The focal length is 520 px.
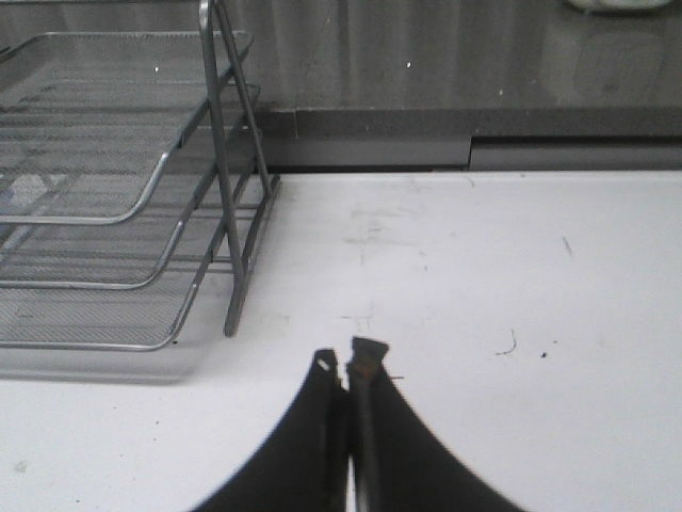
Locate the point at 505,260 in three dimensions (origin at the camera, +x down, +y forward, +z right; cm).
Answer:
(1.8, 55.3, 17.6)

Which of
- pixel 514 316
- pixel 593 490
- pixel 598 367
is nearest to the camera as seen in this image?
pixel 593 490

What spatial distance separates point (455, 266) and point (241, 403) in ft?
0.85

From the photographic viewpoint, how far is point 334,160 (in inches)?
27.56

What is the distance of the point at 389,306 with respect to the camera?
504 mm

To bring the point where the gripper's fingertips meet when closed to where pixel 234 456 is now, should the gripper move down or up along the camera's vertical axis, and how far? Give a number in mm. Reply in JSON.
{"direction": "down", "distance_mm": 123}

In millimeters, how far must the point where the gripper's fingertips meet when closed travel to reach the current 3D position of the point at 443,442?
305

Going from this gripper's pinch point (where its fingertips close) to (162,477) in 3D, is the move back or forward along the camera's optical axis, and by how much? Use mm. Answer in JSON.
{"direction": "forward", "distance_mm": 259}

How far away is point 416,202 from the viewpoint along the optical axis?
0.65 metres

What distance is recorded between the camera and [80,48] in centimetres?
62.0

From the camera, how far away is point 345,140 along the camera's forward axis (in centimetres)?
68.0

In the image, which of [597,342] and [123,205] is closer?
[123,205]

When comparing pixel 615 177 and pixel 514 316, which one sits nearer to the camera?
pixel 514 316

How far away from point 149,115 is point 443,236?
331mm

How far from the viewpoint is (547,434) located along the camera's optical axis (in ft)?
1.28

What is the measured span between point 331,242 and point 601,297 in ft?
0.91

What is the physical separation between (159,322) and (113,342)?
0.245 feet

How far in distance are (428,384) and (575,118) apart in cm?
40.0

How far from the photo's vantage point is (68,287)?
0.39 m

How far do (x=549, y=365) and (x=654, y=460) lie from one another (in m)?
0.10

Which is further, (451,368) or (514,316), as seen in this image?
(514,316)

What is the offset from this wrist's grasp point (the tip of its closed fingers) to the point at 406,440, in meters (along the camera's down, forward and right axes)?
(-0.004, -0.040, 0.007)

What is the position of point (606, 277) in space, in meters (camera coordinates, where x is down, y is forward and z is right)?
(0.034, 0.527, 0.268)

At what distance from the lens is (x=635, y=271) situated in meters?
0.53

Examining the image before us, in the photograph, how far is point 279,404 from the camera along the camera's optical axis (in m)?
0.42

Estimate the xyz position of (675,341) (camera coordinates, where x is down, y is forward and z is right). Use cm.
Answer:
(8.5, 45.8, 29.2)

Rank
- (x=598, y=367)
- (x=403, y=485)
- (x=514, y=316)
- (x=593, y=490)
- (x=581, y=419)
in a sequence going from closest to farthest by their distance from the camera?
(x=403, y=485), (x=593, y=490), (x=581, y=419), (x=598, y=367), (x=514, y=316)
